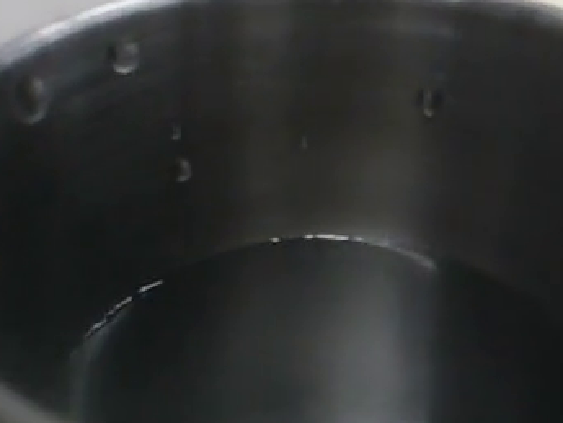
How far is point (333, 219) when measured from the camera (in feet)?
0.487

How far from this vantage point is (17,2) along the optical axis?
391mm

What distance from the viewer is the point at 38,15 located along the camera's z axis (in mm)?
401

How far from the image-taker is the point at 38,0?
39.7cm

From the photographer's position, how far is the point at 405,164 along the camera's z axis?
140 millimetres

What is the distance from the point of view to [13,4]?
1.283 feet

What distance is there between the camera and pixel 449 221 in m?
0.141
